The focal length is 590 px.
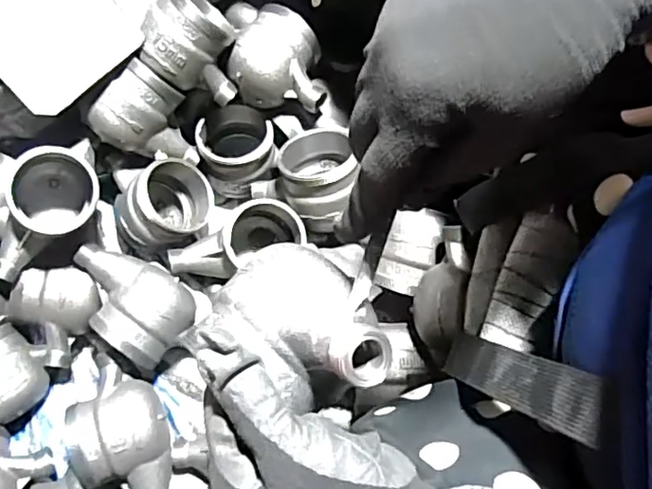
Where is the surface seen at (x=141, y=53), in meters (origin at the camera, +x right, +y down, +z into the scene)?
(-0.170, -0.176, 0.524)

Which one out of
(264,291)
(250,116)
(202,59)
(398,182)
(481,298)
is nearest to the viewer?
(398,182)

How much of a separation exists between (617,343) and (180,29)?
0.424 m

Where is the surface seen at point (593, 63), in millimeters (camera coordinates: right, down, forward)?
(98, -67, 223)

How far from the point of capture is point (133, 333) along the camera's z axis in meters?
0.539

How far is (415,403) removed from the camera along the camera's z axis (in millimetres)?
396

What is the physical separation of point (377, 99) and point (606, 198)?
0.210m

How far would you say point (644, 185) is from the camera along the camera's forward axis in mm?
330

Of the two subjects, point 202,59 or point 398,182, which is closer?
point 398,182

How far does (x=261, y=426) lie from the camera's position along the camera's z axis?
248mm

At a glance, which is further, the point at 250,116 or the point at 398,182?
the point at 250,116

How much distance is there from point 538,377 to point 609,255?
7.4 cm

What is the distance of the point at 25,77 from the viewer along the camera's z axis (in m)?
0.496

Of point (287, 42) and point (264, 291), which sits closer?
point (264, 291)

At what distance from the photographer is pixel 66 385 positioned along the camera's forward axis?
600 millimetres

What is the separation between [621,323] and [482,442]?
113 millimetres

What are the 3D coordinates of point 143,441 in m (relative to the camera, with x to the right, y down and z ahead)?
(-0.163, 0.174, 0.528)

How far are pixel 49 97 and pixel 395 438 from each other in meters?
0.399

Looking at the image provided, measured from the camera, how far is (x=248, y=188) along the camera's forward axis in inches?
24.44

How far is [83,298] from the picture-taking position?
56.7 cm

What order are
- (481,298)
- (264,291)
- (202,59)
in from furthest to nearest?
(202,59) > (481,298) > (264,291)

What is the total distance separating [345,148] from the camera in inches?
23.50

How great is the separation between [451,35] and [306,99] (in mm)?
372
